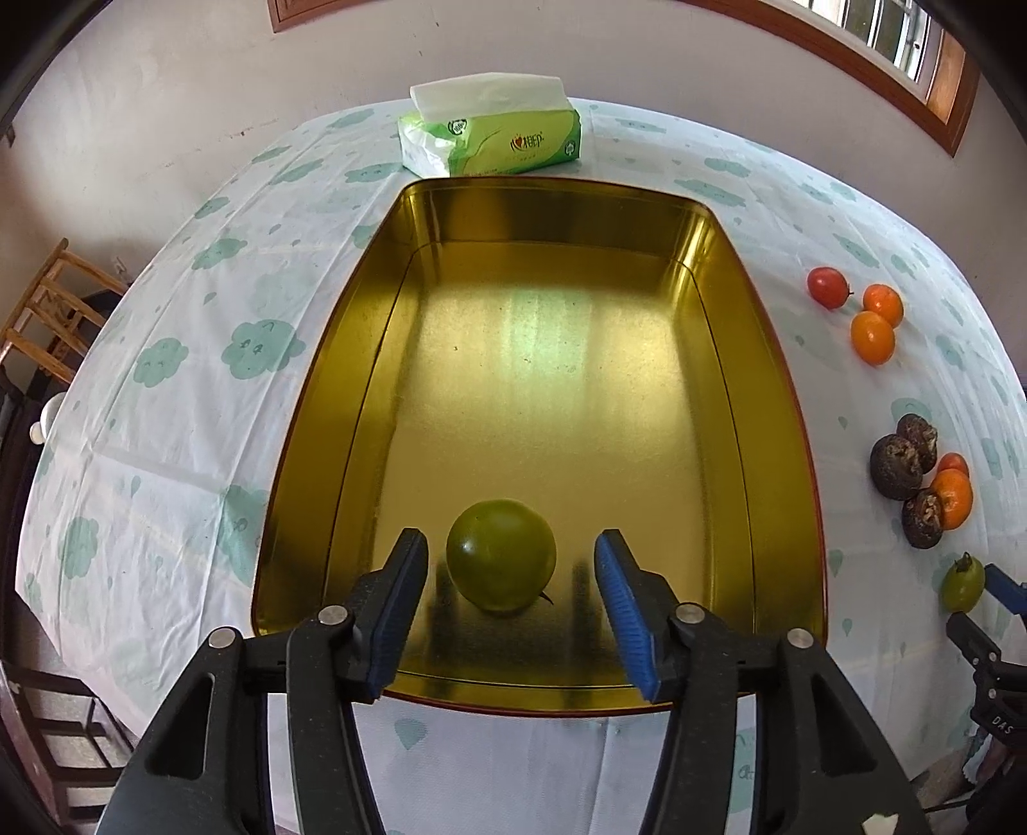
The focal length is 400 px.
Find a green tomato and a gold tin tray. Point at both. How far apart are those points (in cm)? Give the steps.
Green tomato: at (500, 549), depth ≈ 11.3 cm
Gold tin tray: at (572, 349), depth ≈ 18.9 cm
Gap across the image ≈ 8.3 cm
Depth gap = 18.9 − 11.3 = 7.6 cm
Total distance = √(gap across the image² + depth gap²) = √(8.3² + 7.6²) = 11.3 cm
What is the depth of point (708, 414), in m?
0.172
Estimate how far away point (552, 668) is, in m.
0.125
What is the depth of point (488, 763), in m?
0.108
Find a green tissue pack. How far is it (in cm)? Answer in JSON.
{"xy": [490, 123], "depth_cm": 22.7}
